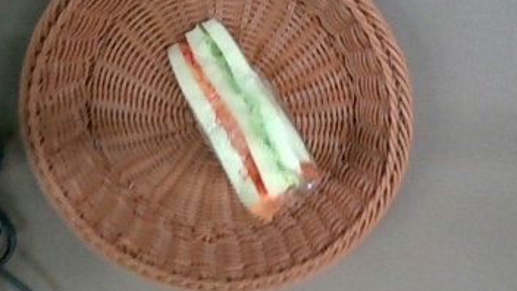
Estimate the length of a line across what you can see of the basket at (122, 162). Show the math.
True size ≈ 28.9 cm
Edge pixels: (21, 108), (411, 108)
Apparent size = 411 - 21 = 390 px
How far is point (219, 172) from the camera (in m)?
0.49
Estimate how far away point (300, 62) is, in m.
0.44
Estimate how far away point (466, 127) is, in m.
0.47
